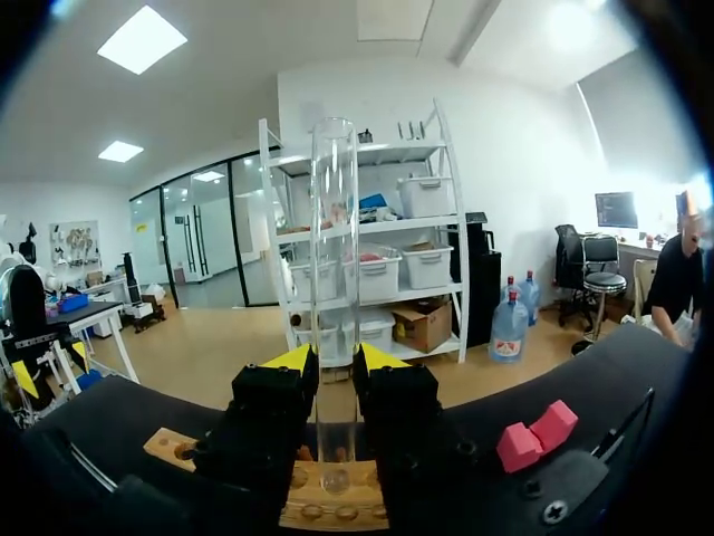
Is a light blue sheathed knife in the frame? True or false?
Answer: false
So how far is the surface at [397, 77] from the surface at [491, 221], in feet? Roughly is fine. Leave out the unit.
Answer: 5
